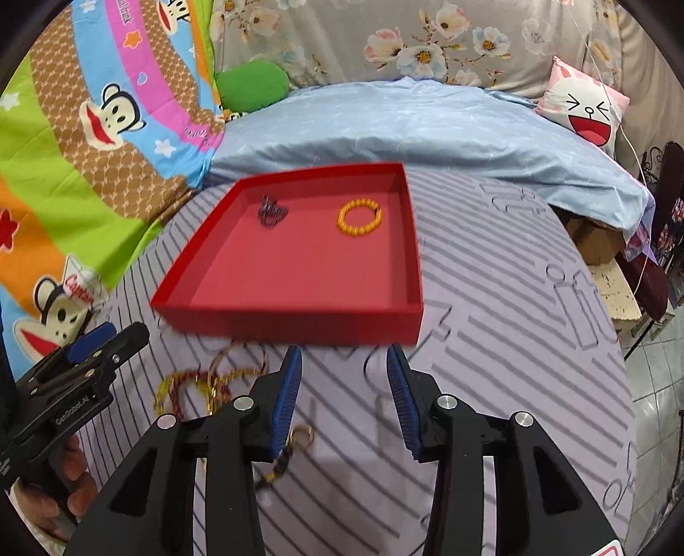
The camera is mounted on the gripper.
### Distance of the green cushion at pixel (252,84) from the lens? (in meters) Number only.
0.820

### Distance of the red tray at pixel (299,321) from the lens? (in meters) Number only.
0.182

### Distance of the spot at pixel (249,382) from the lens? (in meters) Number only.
0.197

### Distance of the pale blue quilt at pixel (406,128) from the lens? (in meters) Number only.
0.467

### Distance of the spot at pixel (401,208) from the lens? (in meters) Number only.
0.318

